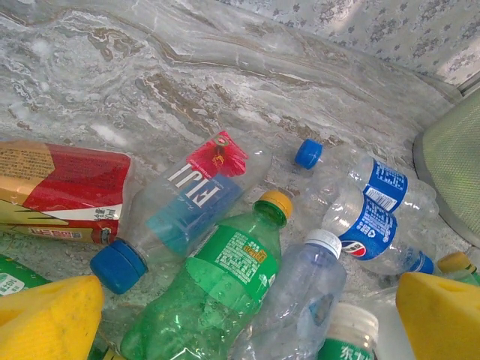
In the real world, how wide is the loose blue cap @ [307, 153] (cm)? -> approx. 2.6 centimetres
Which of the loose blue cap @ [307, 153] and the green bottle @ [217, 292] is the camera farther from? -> the loose blue cap
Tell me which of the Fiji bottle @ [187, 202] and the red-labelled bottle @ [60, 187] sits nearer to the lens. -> the red-labelled bottle
